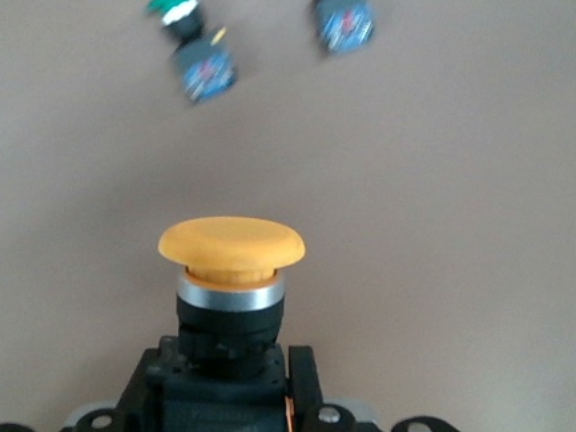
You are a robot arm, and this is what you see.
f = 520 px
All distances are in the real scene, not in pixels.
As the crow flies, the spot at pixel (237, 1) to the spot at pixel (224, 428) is 12.4 inches.
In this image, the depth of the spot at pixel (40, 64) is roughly 14.9 inches.
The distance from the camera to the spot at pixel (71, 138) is 15.8 inches.
